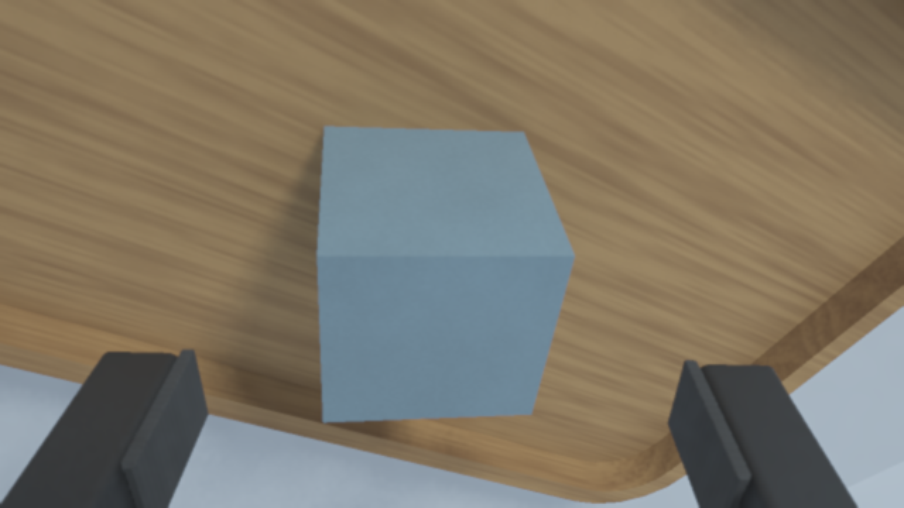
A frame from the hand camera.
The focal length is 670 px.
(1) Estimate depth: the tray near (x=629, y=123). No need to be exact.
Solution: 13 centimeters
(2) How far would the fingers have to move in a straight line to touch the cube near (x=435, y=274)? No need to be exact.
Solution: 2 centimeters
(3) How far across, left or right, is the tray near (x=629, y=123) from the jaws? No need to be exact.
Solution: right: 4 centimeters
